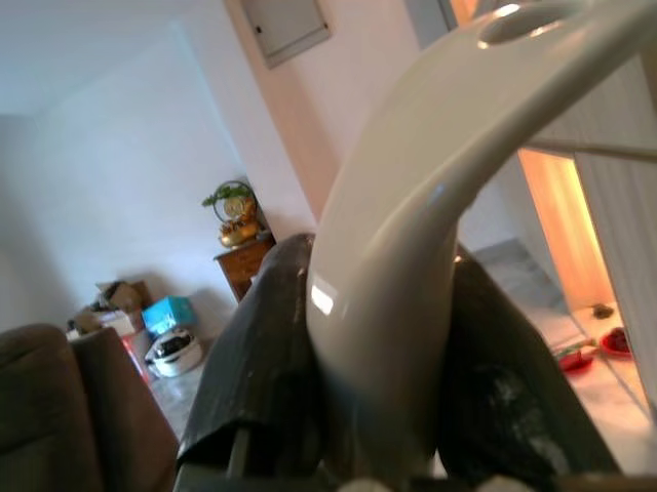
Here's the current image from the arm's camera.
- What's the distance between the point at (28, 439) and the point at (629, 161), in metres? Use a full sentence.
- The point at (629, 161) lies at a distance from the point at (28, 439) of about 1.328m.
- What's the distance between the point at (347, 455) and the point at (25, 427), in metres? Use a full sentence.
- The point at (25, 427) lies at a distance from the point at (347, 455) of about 1.061m.
- What's the distance between the point at (16, 395) and the point at (62, 456), in metres? Use a full sentence.
- The point at (62, 456) lies at a distance from the point at (16, 395) of about 0.158m.
